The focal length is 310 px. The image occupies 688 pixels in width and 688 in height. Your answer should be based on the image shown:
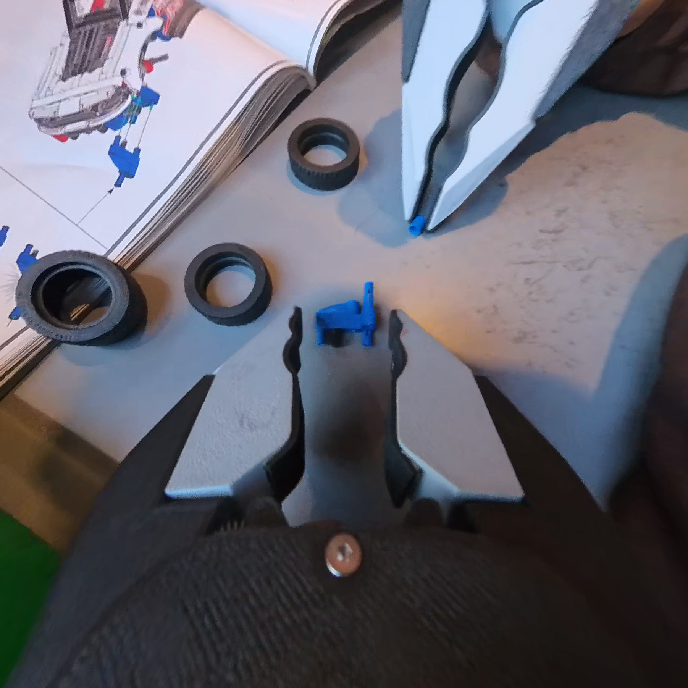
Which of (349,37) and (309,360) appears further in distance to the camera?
(349,37)

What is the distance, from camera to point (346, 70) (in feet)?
0.704

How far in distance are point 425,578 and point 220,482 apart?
0.043 meters

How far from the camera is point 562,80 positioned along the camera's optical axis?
0.126 metres

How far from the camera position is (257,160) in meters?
0.193

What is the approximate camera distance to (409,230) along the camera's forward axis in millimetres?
179

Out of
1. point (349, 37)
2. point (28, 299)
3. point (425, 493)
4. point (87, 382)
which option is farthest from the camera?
point (349, 37)

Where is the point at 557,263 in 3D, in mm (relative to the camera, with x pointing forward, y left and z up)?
(178, -125, 48)

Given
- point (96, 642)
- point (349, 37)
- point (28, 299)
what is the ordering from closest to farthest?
1. point (96, 642)
2. point (28, 299)
3. point (349, 37)

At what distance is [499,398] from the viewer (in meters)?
0.085

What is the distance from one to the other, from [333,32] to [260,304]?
0.186 m

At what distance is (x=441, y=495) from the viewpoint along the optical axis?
65 millimetres

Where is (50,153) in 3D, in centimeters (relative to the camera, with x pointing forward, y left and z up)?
(17.4, 16.6, 10.8)

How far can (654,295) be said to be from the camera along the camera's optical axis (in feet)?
0.570

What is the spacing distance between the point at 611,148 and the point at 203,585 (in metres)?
0.301

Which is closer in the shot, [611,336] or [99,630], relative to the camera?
[99,630]

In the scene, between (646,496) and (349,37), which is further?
(349,37)

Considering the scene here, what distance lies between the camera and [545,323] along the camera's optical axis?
0.554ft

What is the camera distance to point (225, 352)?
162 millimetres

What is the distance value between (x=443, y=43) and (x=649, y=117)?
18.1cm

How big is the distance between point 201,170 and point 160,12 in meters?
0.105

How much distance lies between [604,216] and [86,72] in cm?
32.3

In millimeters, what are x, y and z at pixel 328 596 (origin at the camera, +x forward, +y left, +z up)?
(46, 2, -37)
